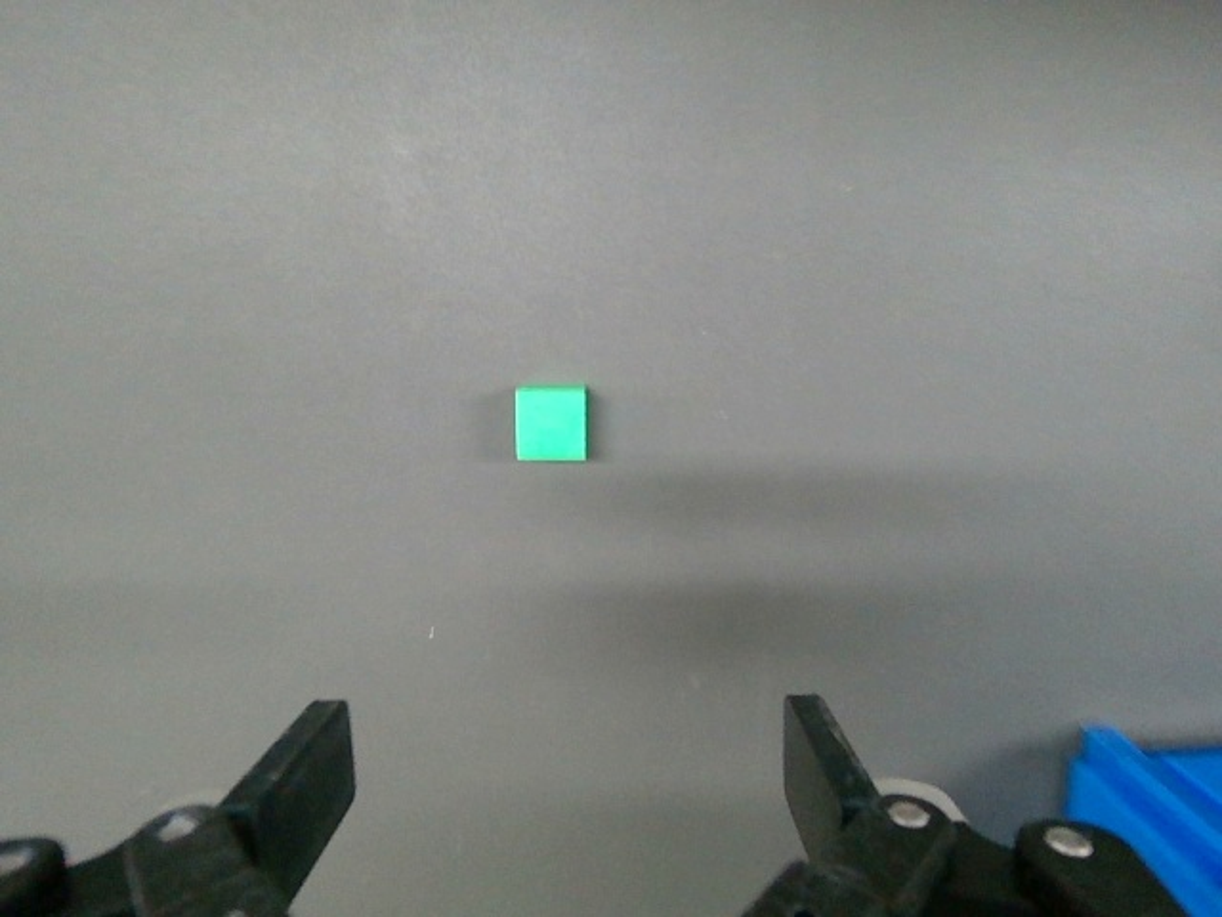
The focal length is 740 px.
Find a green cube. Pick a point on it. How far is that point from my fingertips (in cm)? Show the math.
Where the fingertips would meet: pixel (570, 746), depth: about 16.4 cm
Green cube: pixel (548, 425), depth: about 37.9 cm
Forward = object depth - fingertip depth = 37.9 - 16.4 = 21.5 cm
Right of the fingertips: about -2.4 cm
Down from the fingertips: about -8.4 cm
Total distance = sqrt(forward^2 + right^2 + down^2) = sqrt(21.5^2 + (-2.4)^2 + (-8.4)^2) = 23.2 cm
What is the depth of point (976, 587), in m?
0.43
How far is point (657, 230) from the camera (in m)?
0.39
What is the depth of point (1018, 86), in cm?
38.1
